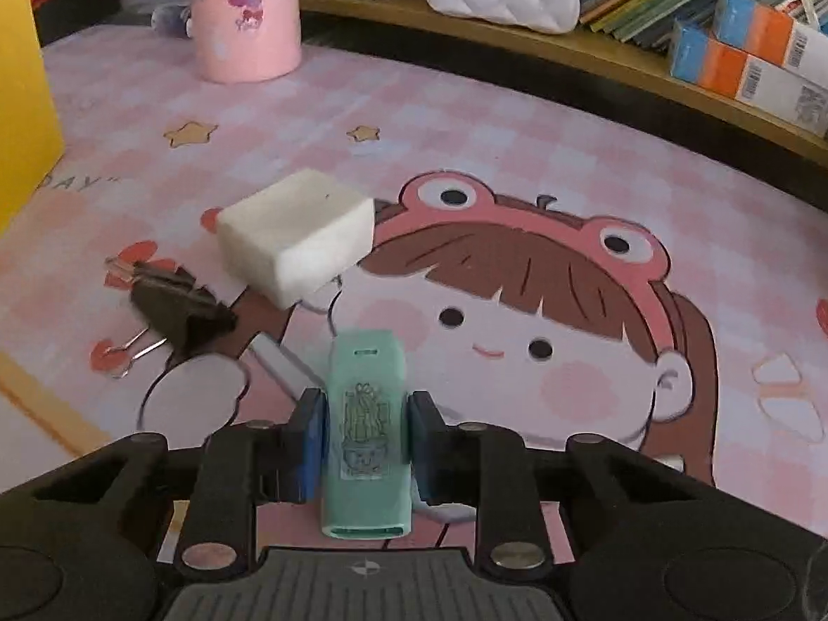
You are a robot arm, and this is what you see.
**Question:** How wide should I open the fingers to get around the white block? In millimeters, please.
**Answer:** 64 millimeters

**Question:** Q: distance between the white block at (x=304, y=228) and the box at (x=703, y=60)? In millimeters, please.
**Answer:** 329 millimeters

